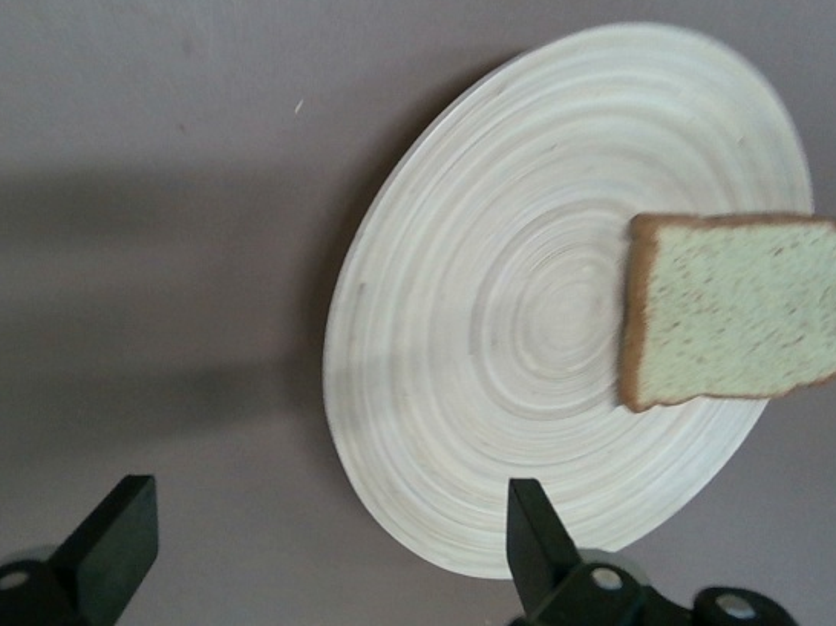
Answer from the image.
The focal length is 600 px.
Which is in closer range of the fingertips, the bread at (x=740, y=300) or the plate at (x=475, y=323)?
plate
